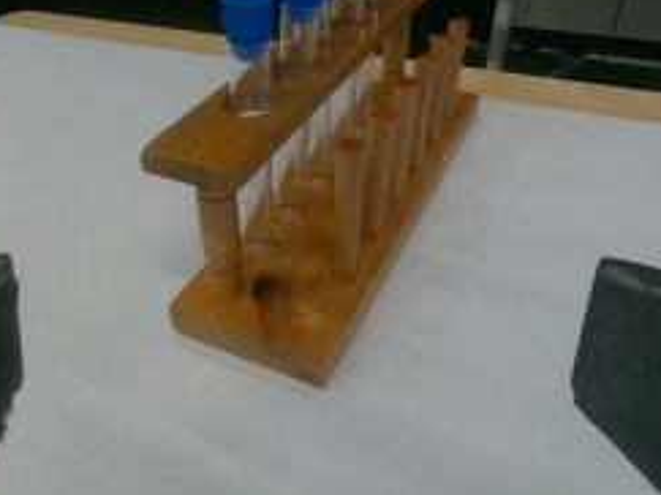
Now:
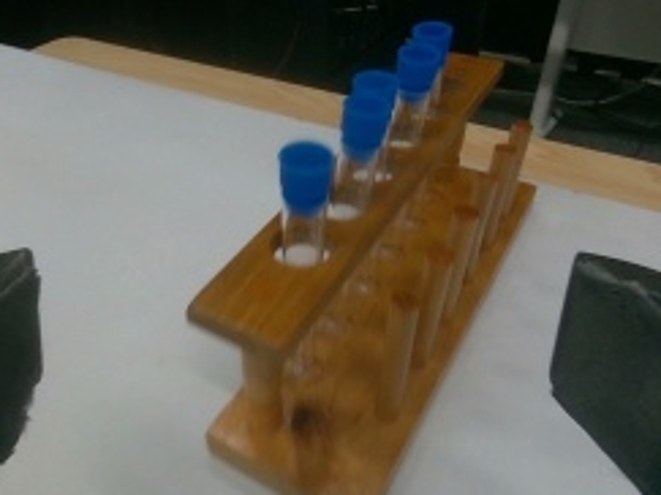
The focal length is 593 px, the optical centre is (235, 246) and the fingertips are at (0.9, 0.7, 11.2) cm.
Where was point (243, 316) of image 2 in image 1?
[194, 154]
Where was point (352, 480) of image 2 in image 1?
[312, 331]
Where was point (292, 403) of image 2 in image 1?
[253, 276]
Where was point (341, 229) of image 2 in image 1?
[286, 87]
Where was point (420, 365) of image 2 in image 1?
[372, 237]
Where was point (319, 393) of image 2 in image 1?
[278, 265]
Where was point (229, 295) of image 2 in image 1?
[181, 140]
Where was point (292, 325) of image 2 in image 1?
[243, 155]
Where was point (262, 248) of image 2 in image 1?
[212, 107]
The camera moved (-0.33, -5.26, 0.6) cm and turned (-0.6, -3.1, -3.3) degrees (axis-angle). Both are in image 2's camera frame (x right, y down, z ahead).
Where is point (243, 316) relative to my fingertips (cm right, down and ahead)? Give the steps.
Same point in image 1: (194, 154)
Lens distortion: small
With the camera's turn undone = (194, 154) rotated by (0.6, 3.1, 3.3) degrees = (232, 147)
Shift in y = 147 − 316 = -169 px
Pixels from centre = 147 − 246 = -99 px
Depth = (focal length × move down − pixels from centre × move ahead) / shift = (593 × (-5.26) − (-99) × 0.6) / (-169) = (-3119.18 − (-59.4)) / (-169) = -3059.78 / (-169) = 18.1 cm
Right of the camera = (x − centre x) × depth / focal length = (243 − 235) × 18.1 / 593 = 0.2 cm
Down from the camera = (y − centre y) × depth / focal length = (316 − 246) × 18.1 / 593 = 2.1 cm
Offset = (right, down, depth) − fingertips = (0.2, 2.1, 18.1) − (0.9, 0.7, 11.2) = (-0.7, 1.4, 6.9) cm
Between the fingers? no
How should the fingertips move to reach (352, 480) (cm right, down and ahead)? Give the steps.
Same point in image 1: (312, 331)
Lens distortion: small
With the camera's turn undone = (312, 331) rotated by (0.6, 3.1, 3.3) degrees = (340, 331)
Shift in y = 331 − 480 = -149 px
Pixels from centre = 331 − 246 = 85 px
Depth = (focal length × move down − pixels from centre × move ahead) / shift = (593 × (-5.26) − 85 × 0.6) / (-149) = (-3119.18 − 51) / (-149) = -3170.18 / (-149) = 21.3 cm
Right of the camera = (x − centre x) × depth / focal length = (352 − 235) × 21.3 / 593 = 4.2 cm
Down from the camera = (y − centre y) × depth / focal length = (480 − 246) × 21.3 / 593 = 8.4 cm
Offset = (right, down, depth) − fingertips = (4.2, 8.4, 21.3) − (0.9, 0.7, 11.2) = (3.3, 7.7, 10.1) cm
Between the fingers? no
